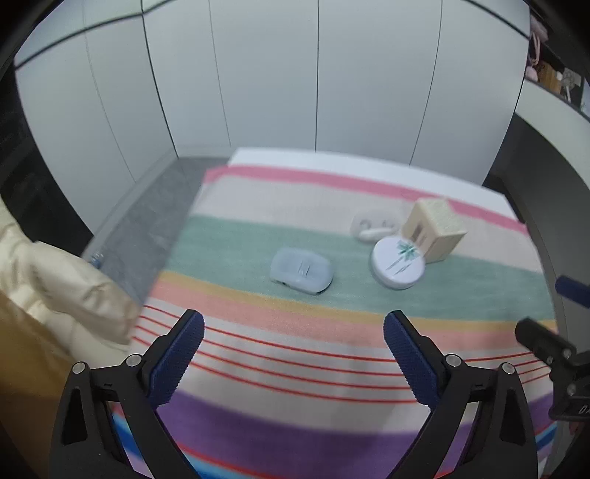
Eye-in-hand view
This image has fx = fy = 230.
Q1. How far does the spot at pixel [294, 224] lie from the point of view of this shot? In centimetres, please. Tell me briefly.
A1. 25.1 centimetres, roughly.

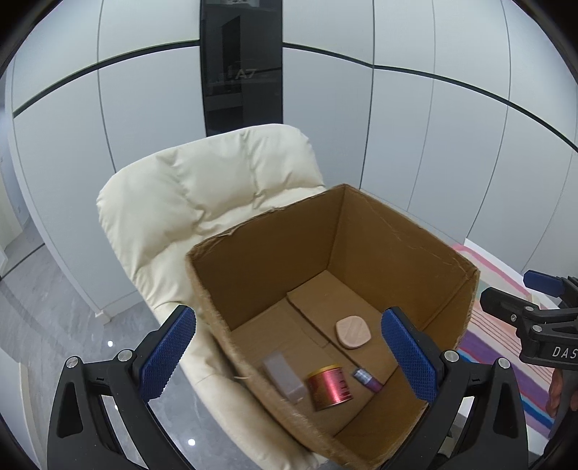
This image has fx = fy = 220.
Q2. How far does the spot at pixel [218, 218] lie from the point of view of this shot? In centimetres, please. Tell me briefly.
A2. 44.9 centimetres, roughly.

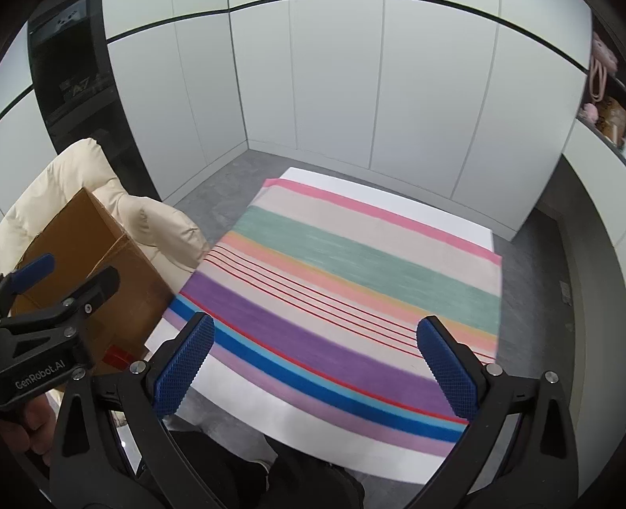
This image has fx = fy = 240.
Q3. How far does the spot at pixel [116, 199] lie from the point of view of this shot? In centimetres, please. Tell me briefly.
A3. 47.8 centimetres, roughly.

